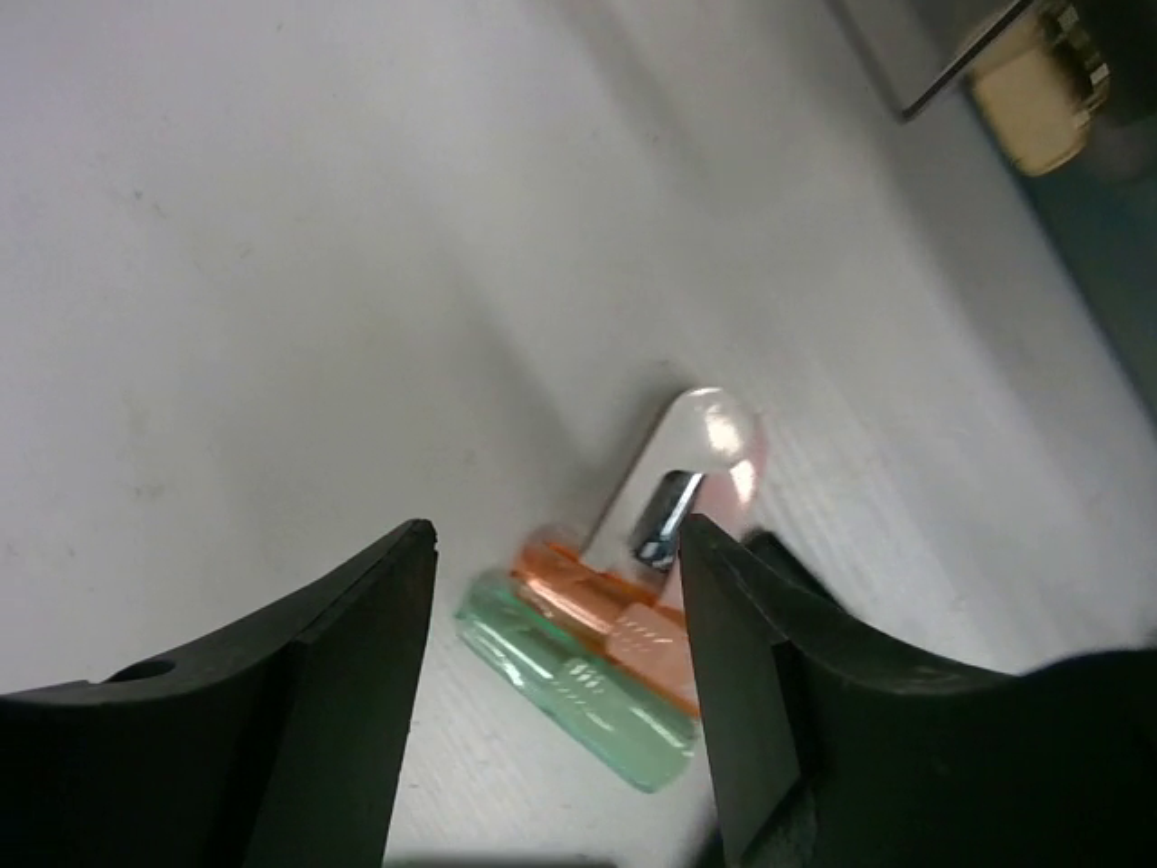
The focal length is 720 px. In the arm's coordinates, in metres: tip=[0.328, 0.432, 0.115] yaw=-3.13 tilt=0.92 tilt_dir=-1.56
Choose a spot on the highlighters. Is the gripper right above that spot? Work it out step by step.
Highlighters: at (615, 633)
Going straight down, the gripper lands at: (566, 511)
Offset right in the image ~ 0.015 m
Offset up in the image ~ -0.036 m
Image right, in the arm's axes = (cos(yaw), sin(yaw)) = (cos(-3.13), sin(-3.13)) = (-1.000, -0.012)
Image up, in the arm's axes = (-sin(yaw), cos(yaw)) = (0.012, -1.000)
Move = offset right * image right + offset up * image up = 0.015 * (-1.000, -0.012) + (-0.036) * (0.012, -1.000) = (-0.015, 0.036) m
New position = tip + move = (0.328, 0.432) + (-0.015, 0.036) = (0.313, 0.468) m
Distance to move = sqrt((-0.015)**2 + 0.036**2) = 0.039 m
Lined up (within 0.02 m)? 0.039 >= 0.02, so no
